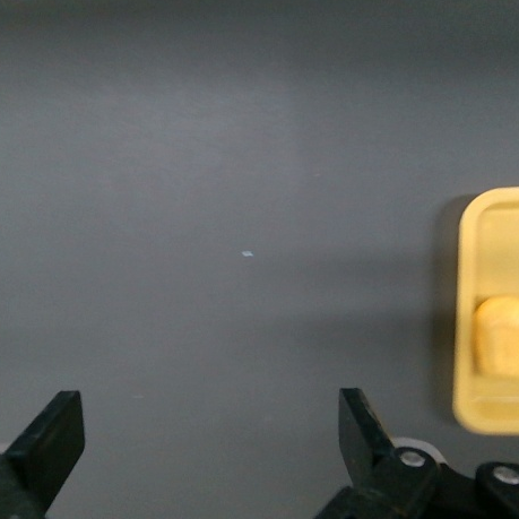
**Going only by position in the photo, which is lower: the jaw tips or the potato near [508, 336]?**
the jaw tips

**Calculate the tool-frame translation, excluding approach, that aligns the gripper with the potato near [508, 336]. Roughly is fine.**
right 0.28 m, down 0.04 m

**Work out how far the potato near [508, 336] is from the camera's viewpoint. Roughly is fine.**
0.43 m

